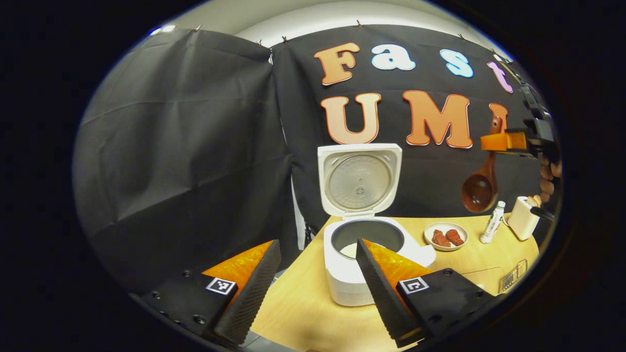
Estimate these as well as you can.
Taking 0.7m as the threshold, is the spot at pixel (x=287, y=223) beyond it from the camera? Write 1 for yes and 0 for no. 1
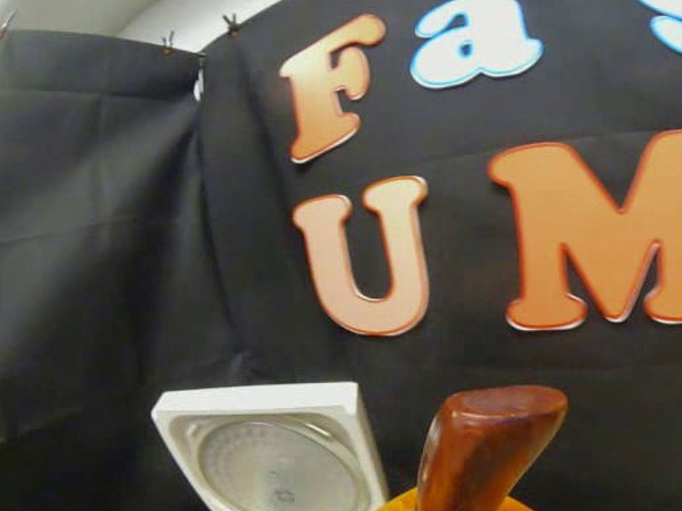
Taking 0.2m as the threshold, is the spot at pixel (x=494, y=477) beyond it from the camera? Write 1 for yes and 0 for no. 0
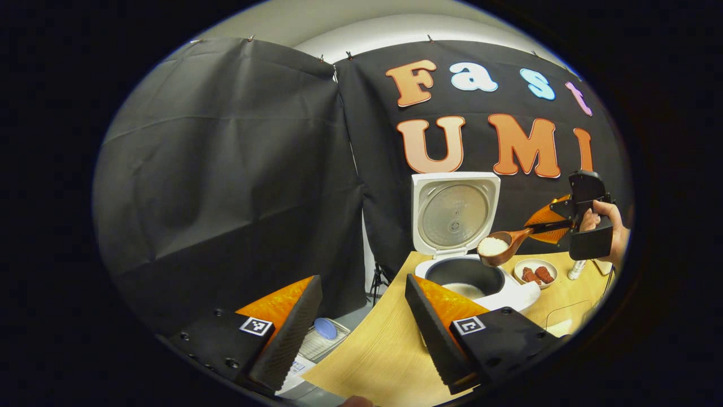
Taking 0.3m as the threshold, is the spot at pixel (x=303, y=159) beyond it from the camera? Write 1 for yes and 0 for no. 1
